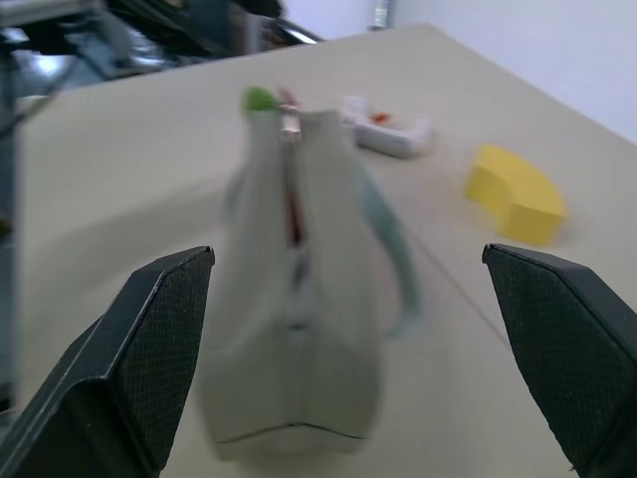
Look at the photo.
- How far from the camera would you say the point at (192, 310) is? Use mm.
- Close to 87 millimetres.
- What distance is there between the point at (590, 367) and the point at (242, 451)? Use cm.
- That's roughly 18.2 centimetres.
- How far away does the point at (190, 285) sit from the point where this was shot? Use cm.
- About 8.7 centimetres from the camera.
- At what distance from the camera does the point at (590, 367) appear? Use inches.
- Depth: 2.5 inches.
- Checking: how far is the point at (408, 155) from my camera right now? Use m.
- 0.488 metres.
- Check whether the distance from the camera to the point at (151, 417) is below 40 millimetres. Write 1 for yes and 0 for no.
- 0
